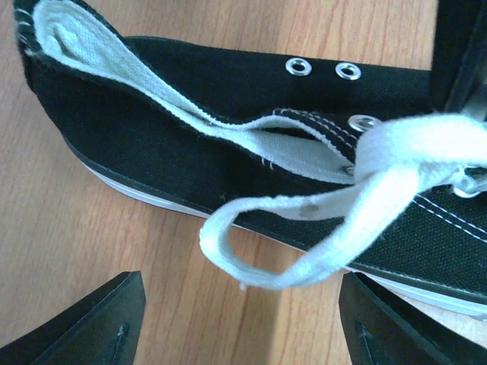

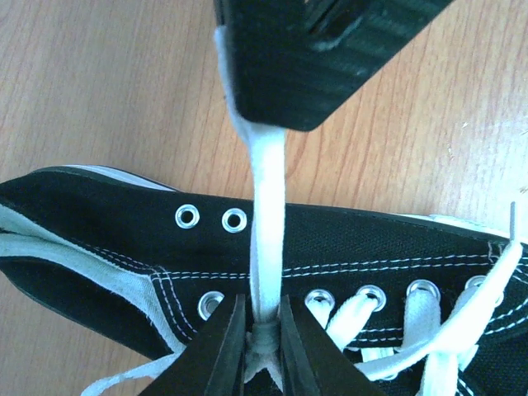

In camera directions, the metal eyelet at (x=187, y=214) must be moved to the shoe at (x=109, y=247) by 3cm to the left, 1cm down and 0cm forward.
